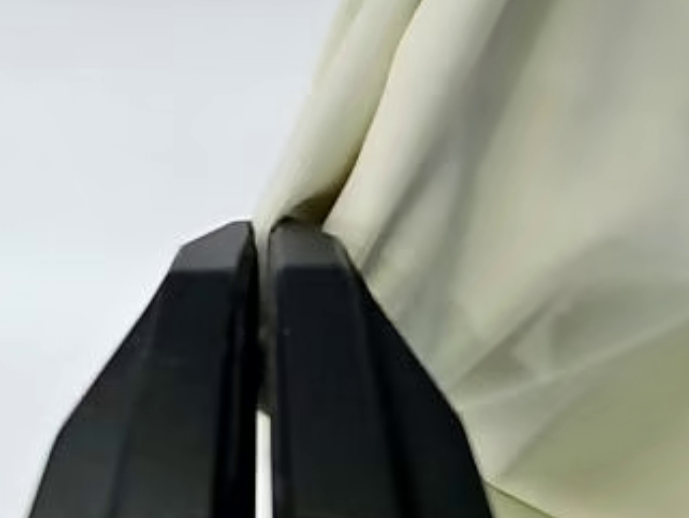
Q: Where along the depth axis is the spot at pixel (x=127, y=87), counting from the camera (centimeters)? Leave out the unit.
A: 28.6
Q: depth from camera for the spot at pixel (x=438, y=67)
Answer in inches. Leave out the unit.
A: 3.9
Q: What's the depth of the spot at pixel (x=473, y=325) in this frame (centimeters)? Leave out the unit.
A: 12.7
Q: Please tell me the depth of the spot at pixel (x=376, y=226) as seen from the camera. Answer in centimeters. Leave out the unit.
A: 9.3
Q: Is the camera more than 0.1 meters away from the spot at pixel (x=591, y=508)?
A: yes
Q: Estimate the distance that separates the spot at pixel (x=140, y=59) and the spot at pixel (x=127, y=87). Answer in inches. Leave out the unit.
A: 0.7
